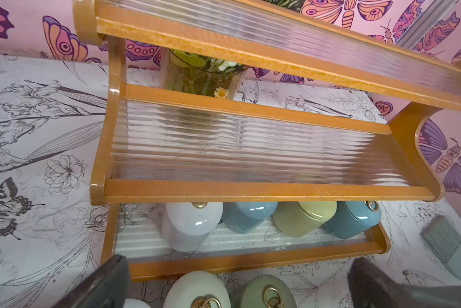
Moving straight along its axis, the tool tip reaches the level of the sage green canister @ column 263, row 304 after 9.0 centimeters.
For a straight-on approach to the sage green canister @ column 263, row 304, shift the end effector 2.6 centimeters to the right and 18.5 centimeters down.
